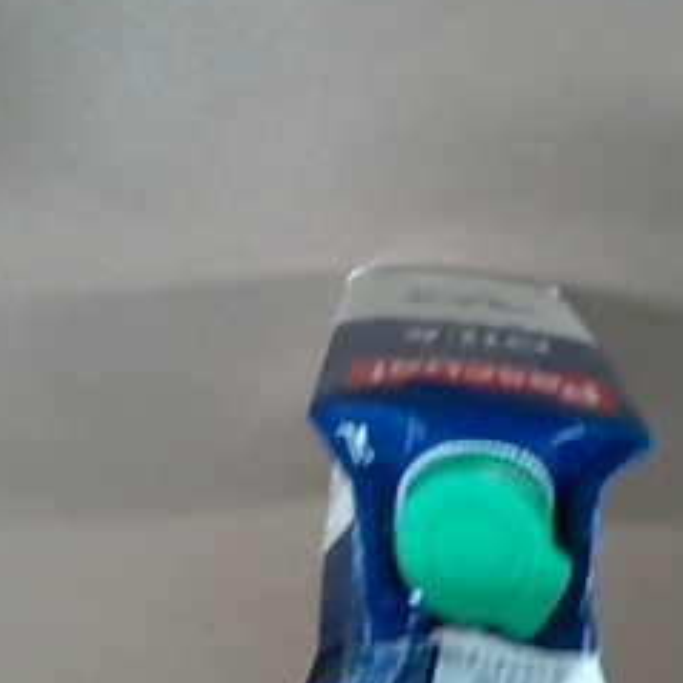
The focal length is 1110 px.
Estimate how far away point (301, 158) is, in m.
0.38
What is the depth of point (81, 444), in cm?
41.8
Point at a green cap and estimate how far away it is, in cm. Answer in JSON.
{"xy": [484, 558], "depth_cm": 21.4}
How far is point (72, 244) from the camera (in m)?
0.39
